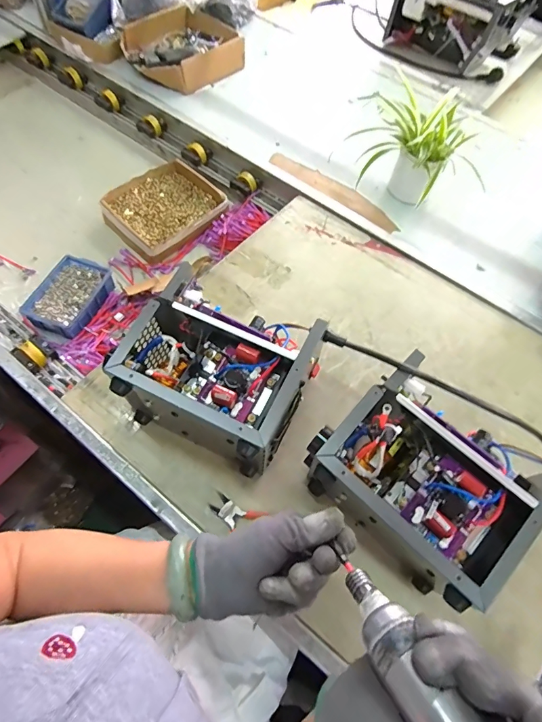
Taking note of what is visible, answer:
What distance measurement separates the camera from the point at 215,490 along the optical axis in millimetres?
554

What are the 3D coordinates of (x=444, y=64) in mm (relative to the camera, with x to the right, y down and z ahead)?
(492, -842, 1152)

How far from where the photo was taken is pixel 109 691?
0.245 meters

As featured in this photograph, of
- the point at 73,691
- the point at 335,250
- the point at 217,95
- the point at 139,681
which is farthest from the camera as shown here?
the point at 217,95

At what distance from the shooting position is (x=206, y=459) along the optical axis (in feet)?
1.908

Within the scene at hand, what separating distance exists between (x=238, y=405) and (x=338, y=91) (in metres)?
0.983

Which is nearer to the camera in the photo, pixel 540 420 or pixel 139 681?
pixel 139 681

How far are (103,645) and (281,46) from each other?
1.385 m

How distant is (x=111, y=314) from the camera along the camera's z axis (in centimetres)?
76.4

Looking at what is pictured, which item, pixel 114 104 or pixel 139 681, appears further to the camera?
pixel 114 104

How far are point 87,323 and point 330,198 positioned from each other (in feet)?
1.786

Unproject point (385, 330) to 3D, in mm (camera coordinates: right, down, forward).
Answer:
(194, -51, 689)

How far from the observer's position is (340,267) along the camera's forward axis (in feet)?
2.485

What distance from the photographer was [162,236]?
2.741 ft

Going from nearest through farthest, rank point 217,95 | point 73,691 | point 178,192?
point 73,691 < point 178,192 < point 217,95

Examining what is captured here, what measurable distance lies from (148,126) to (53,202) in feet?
0.949

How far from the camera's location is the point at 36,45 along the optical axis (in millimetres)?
1120

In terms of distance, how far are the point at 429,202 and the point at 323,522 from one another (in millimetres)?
757

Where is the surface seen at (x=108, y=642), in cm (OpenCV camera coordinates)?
(-10.9, 18.9, 27.3)

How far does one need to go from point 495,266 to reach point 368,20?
3.174 ft

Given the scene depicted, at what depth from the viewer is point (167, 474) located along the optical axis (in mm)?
567

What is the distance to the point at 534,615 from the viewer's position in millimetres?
498

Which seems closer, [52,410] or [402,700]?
[402,700]
